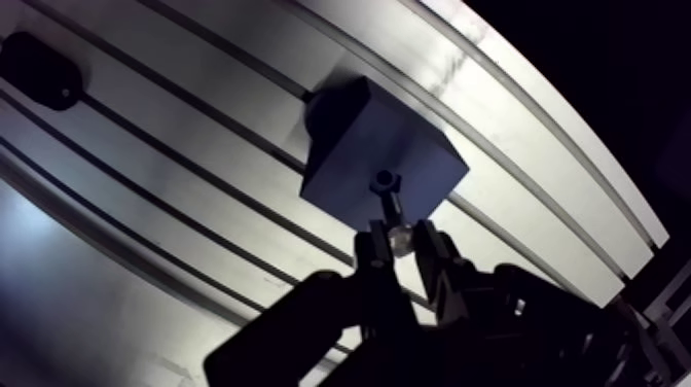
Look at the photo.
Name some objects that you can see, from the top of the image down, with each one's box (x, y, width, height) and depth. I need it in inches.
- black plastic part: [0, 32, 83, 79]; 10.0 in
- blue box: [300, 77, 169, 154]; 8.6 in

